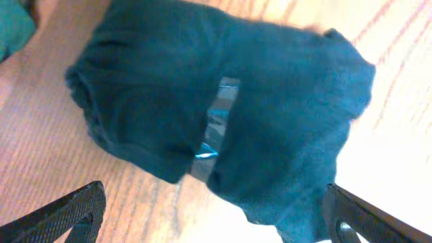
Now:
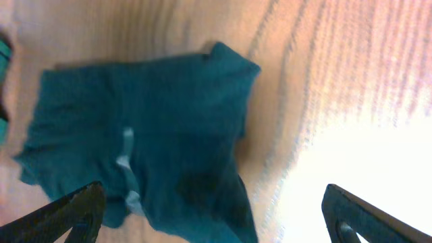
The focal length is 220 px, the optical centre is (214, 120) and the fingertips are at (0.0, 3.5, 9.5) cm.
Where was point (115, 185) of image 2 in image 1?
[190, 135]
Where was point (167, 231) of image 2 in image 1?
[233, 201]
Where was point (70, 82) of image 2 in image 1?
[164, 10]
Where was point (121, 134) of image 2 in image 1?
[218, 83]
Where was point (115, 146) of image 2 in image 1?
[207, 94]
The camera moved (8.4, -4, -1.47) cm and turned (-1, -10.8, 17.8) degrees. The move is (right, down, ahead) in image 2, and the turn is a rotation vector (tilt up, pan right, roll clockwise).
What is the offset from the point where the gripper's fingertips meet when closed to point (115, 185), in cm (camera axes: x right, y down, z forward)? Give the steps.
Same point in image 1: (190, 135)
Lens distortion: small
With the camera's turn undone = (190, 135) rotated by (1, 10.8, -17.8) degrees = (236, 131)
Parallax in x = 236 − 115 = 121 px
Pixels from centre = 236 − 214 = 22 px
Depth = (focal length × move right − pixels from centre × move ahead) / parallax = (220 × 8.4 − 22 × (-1.47)) / 121 = (1848 − (-32.34)) / 121 = 1880.34 / 121 = 15.5 cm
Right of the camera = (x − centre x) × depth / focal length = (115 − 214) × 15.5 / 220 = -7.0 cm
Down from the camera = (y − centre y) × depth / focal length = (185 − 120) × 15.5 / 220 = 4.6 cm
From the fingertips = (right, down, depth) − fingertips = (-7.0, 4.6, 15.5) − (0.0, 3.5, 9.5) = (-7.0, 1.1, 6.0) cm
Is that point where the fingertips would close? no
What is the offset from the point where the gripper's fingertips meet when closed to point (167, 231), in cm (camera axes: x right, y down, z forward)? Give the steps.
Same point in image 1: (233, 201)
Lens distortion: small
With the camera's turn undone = (233, 201) rotated by (1, 10.8, -17.8) degrees = (300, 184)
Parallax in x = 300 − 167 = 133 px
Pixels from centre = 300 − 214 = 86 px
Depth = (focal length × move right − pixels from centre × move ahead) / parallax = (220 × 8.4 − 86 × (-1.47)) / 133 = (1848 − (-126.42)) / 133 = 1974.42 / 133 = 14.8 cm
Right of the camera = (x − centre x) × depth / focal length = (167 − 214) × 14.8 / 220 = -3.2 cm
Down from the camera = (y − centre y) × depth / focal length = (231 − 120) × 14.8 / 220 = 7.5 cm
From the fingertips = (right, down, depth) − fingertips = (-3.2, 7.5, 14.8) − (0.0, 3.5, 9.5) = (-3.2, 4.0, 5.3) cm
Is that point where the fingertips would close? no
